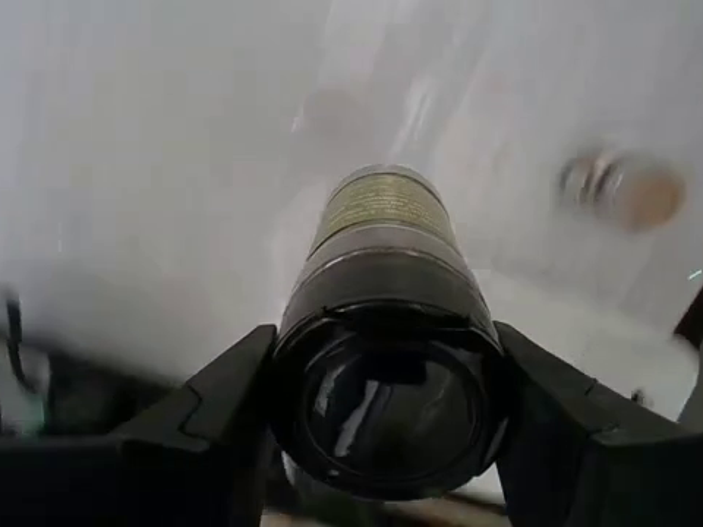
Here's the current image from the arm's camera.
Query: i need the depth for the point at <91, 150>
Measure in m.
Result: Approximately 0.283 meters
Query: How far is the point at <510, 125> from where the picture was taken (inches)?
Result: Approximately 11.4 inches
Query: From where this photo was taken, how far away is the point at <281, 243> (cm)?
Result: Approximately 30.7 centimeters
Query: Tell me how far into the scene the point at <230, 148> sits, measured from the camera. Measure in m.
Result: Approximately 0.287 meters
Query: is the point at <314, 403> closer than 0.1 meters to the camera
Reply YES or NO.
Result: YES
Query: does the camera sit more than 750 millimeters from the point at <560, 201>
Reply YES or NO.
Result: NO
